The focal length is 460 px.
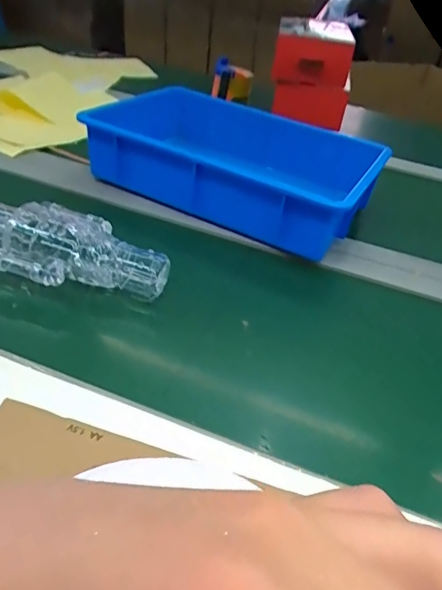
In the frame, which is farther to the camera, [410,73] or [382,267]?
[410,73]

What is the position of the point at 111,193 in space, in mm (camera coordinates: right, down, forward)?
(-169, -156, 717)

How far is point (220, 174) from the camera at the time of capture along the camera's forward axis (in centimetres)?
61.4

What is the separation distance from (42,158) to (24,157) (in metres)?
0.031

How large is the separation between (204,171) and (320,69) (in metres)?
0.456

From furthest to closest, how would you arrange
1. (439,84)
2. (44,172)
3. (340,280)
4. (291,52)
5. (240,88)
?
(439,84)
(240,88)
(291,52)
(44,172)
(340,280)

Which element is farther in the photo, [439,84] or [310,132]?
[439,84]

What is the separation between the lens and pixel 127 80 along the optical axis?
3.604ft

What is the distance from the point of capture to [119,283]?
0.542 metres

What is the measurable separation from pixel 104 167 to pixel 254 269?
286mm

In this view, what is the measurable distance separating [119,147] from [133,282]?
217mm

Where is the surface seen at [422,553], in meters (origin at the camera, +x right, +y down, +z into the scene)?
(0.050, 0.064, 0.115)

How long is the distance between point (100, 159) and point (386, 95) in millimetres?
1627

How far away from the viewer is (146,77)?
115.6cm

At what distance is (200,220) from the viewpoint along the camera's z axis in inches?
27.06

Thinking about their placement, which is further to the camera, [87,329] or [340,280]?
[340,280]

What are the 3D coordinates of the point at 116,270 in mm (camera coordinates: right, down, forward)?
(-120, -28, 531)

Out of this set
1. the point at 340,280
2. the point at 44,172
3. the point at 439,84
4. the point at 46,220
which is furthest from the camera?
the point at 439,84

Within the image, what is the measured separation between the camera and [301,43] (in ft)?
2.865

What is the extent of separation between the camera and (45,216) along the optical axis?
53.5 centimetres

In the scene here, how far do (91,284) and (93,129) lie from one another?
243 mm

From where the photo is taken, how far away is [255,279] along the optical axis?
0.594 metres

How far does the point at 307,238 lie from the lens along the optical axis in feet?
1.956
